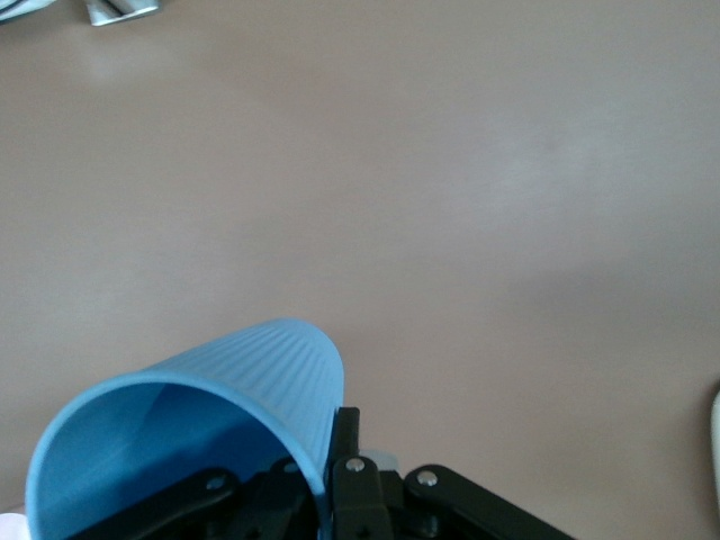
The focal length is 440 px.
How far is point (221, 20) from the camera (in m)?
0.512
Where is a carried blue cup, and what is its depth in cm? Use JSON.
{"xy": [249, 399], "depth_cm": 10.9}
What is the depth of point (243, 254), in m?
0.524
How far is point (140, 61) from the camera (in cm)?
52.3
